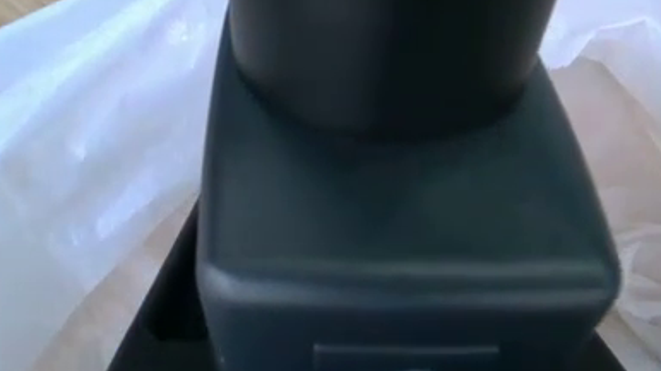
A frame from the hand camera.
**Now find how far the point at (403, 117) is from the point at (403, 130). Use millimeters.**
2

**Does the point at (141, 361) lie beyond 52 mm of the camera?**
yes

**Roughly how far is the point at (622, 217) from the point at (141, 361) in the actual scene, in millimeters?**
135

**Could you estimate how far the point at (403, 130) is from the camera, in millimeters?**
62

**Let me know the depth of the point at (622, 217). Use millimeters.**
157

**Which has more distance from the camera: the point at (656, 72) or the point at (483, 163)?**
point at (656, 72)

**Straight-line distance, the point at (459, 115) to the point at (483, 163), in millimeters?**
6

